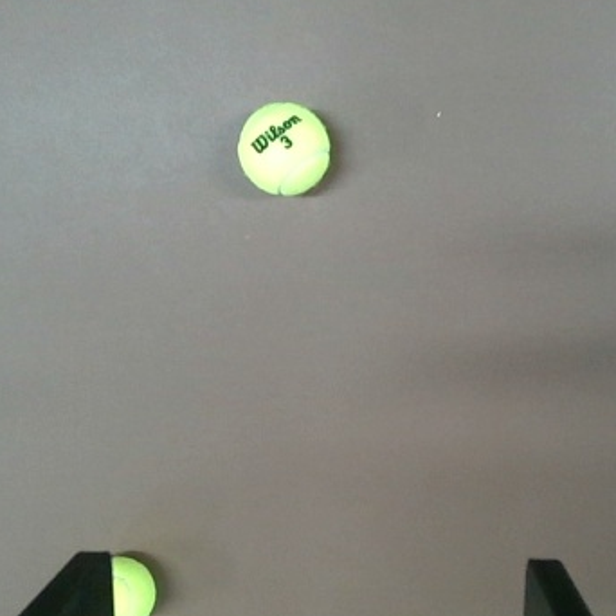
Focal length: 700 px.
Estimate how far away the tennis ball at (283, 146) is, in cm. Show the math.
Physical span ≈ 6.6 cm
Edges: (283, 103), (283, 195)
Apparent span = 195 − 103 = 92 px
Distance = focal length × physical span / apparent span = 700 × 6.6 / 92 = 50.2 cm
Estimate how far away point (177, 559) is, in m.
0.647
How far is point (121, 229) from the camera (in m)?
0.580
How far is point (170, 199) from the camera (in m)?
0.573
